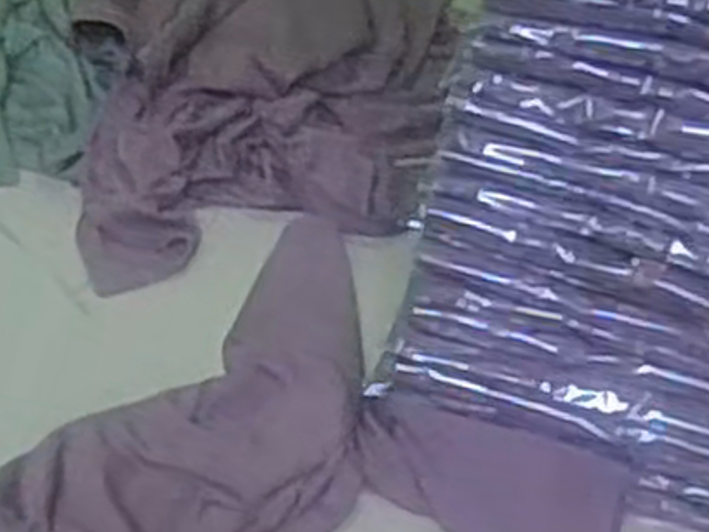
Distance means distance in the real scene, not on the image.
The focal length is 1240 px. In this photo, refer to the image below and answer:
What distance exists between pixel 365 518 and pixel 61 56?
20.96 inches

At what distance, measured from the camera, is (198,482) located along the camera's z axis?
31.23 inches

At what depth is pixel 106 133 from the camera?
3.406 feet

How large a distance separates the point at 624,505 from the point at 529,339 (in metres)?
0.122

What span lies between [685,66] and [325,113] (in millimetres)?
510

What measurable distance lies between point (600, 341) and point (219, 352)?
0.271 metres

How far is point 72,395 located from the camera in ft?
2.800

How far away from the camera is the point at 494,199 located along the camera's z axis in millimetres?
736

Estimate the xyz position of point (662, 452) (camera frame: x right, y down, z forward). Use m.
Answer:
(0.194, 0.116, 0.807)

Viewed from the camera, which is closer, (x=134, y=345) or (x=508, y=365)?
(x=508, y=365)

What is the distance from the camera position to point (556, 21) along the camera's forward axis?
2.125 feet

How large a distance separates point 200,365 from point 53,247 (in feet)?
0.582

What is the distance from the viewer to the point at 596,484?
0.806m

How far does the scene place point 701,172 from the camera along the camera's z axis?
2.272 ft

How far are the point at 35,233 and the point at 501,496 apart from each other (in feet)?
1.370

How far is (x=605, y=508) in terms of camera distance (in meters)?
0.801

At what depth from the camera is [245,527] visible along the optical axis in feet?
2.540

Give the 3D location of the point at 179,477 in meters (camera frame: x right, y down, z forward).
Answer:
(-0.110, 0.131, 0.795)

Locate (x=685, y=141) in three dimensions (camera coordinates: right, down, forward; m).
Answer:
(0.180, -0.068, 0.682)
